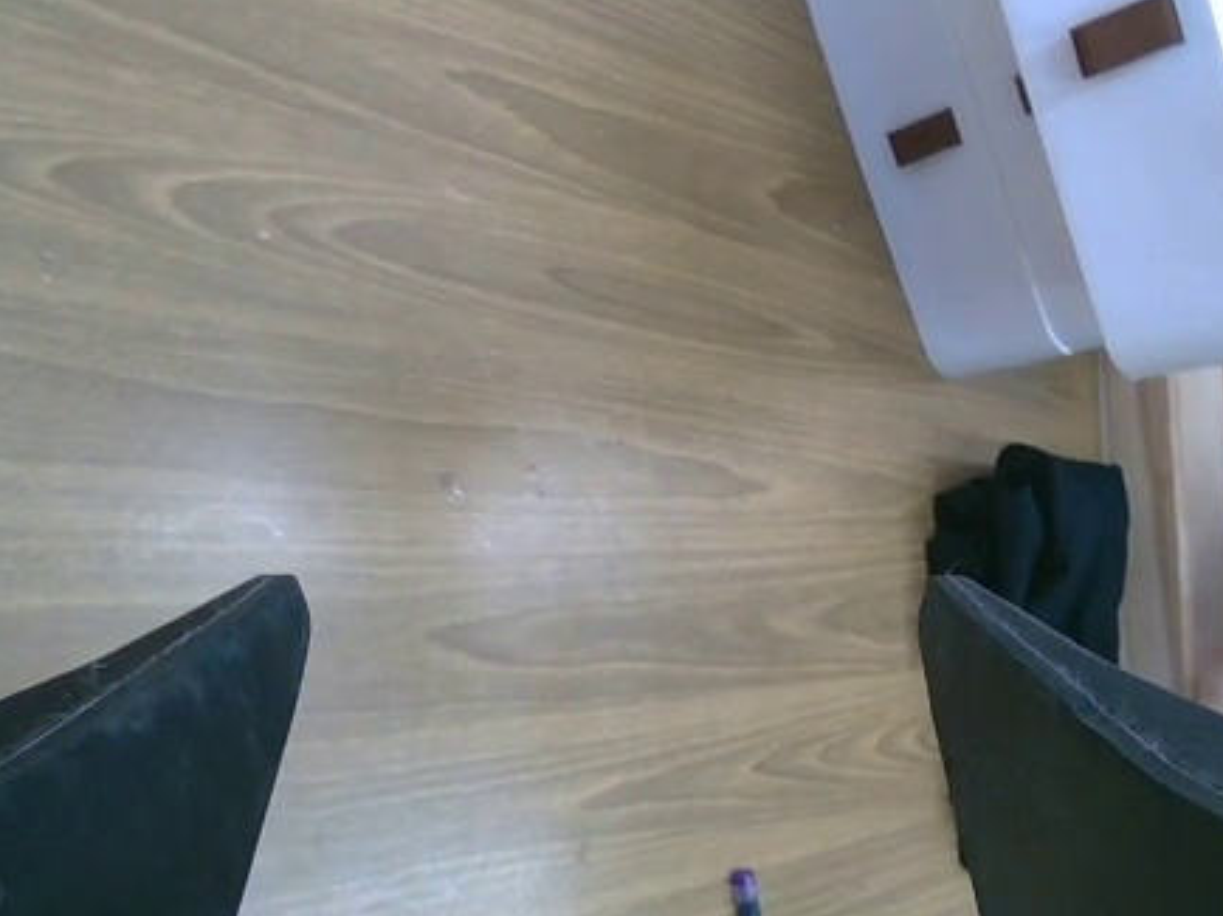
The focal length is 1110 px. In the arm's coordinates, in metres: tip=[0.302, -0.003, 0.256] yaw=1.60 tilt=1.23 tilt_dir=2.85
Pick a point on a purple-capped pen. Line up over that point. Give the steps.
Purple-capped pen: at (745, 889)
Spot straight below the gripper: (94, 661)
Error right in the image: about 0.274 m
Error up in the image: about -0.090 m
Image right, in the arm's axes = (cos(yaw), sin(yaw)) = (cos(1.60), sin(1.60)) = (-0.029, 1.000)
Image up, in the arm's axes = (-sin(yaw), cos(yaw)) = (-1.000, -0.029)
Move = error right * image right + error up * image up = 0.274 * (-0.029, 1.000) + (-0.090) * (-1.000, -0.029) = (0.082, 0.277) m
Target = tip + move = (0.302, -0.003) + (0.082, 0.277) = (0.384, 0.274) m
Length of the move = sqrt(0.082^2 + 0.277^2) = 0.289 m
Lined up before the move (within 0.02 m)? 0.289 >= 0.02, so no
